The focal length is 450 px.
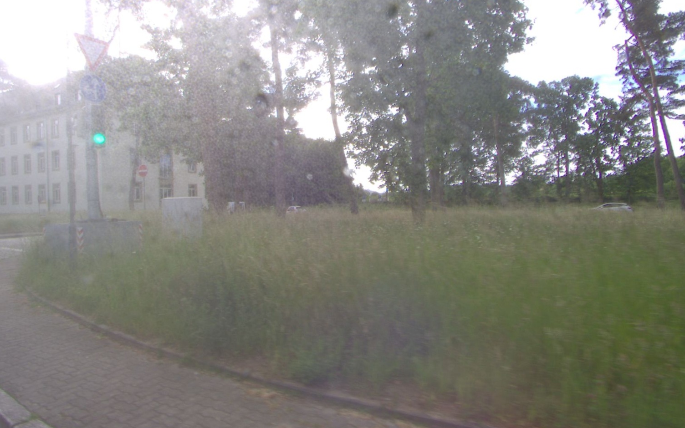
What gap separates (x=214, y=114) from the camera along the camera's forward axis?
51.7ft

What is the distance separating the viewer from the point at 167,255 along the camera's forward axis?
226 inches

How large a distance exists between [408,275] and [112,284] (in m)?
3.90

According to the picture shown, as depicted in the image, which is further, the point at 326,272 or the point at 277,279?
the point at 277,279

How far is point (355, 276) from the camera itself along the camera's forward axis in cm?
484

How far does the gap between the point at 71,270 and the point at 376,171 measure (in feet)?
46.9

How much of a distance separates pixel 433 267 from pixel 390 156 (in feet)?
54.1

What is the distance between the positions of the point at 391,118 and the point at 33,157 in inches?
1907

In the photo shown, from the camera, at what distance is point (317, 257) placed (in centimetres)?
492

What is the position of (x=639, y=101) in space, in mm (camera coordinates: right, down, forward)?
(28843, -10525, 45548)

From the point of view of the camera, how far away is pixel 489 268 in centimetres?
369

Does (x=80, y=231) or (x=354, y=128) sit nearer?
(x=80, y=231)

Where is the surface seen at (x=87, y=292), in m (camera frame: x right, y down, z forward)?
(-3.42, 1.01, 5.79)

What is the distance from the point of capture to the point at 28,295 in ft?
23.2

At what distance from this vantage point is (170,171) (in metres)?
52.1

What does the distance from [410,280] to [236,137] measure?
19.5 m

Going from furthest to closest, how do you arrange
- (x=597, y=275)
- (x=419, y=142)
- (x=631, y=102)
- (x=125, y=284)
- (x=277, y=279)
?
(x=631, y=102) → (x=419, y=142) → (x=125, y=284) → (x=277, y=279) → (x=597, y=275)

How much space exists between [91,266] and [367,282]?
4.94m

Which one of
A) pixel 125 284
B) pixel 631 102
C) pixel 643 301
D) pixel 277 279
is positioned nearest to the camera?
pixel 643 301

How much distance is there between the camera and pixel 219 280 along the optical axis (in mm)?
4596

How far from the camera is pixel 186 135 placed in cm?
1280

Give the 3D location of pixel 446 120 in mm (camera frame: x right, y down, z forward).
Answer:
(4387, -3801, 19329)

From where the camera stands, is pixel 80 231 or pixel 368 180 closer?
pixel 80 231
